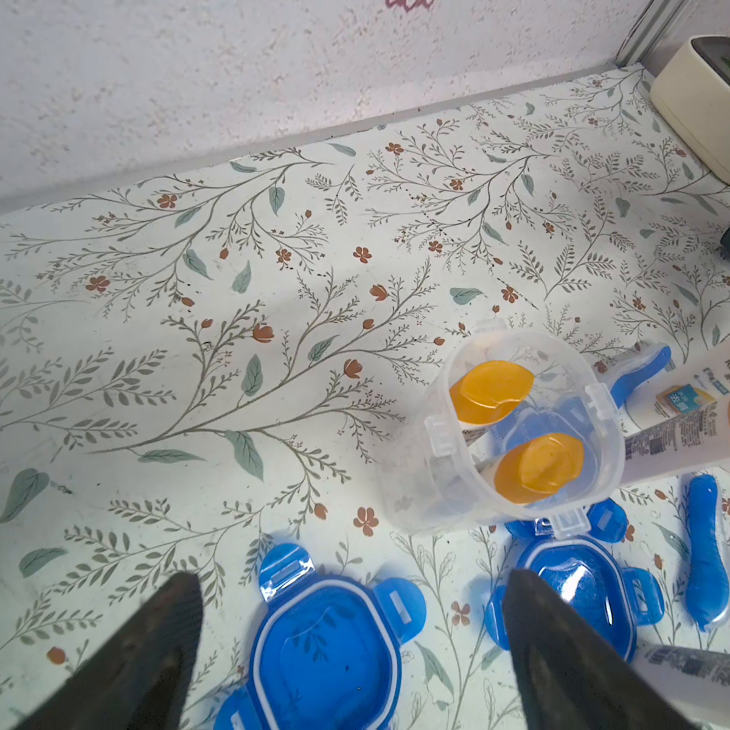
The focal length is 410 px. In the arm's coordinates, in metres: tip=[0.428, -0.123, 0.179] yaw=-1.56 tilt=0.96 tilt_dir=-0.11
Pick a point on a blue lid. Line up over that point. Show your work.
Blue lid: at (333, 632)
Spot straight below the gripper: (316, 591)
Offset right in the picture ≈ 0.011 m
Offset up in the picture ≈ -0.020 m
Picture right, in the arm's axes = (cos(yaw), sin(yaw)) = (cos(-1.56), sin(-1.56)) = (0.011, -1.000)
Picture up, in the arm's axes = (-sin(yaw), cos(yaw)) = (1.000, 0.011)
Move = offset right × picture right + offset up × picture up = 0.011 × (0.011, -1.000) + (-0.020) × (1.000, 0.011) = (-0.020, -0.011) m
Goal = tip + move = (0.428, -0.123) + (-0.020, -0.011) = (0.408, -0.134) m
Length of the move = √((-0.020)² + (-0.011)²) = 0.023 m
Lined up to begin with (within 0.02 m)? 0.023 ≥ 0.02, so no
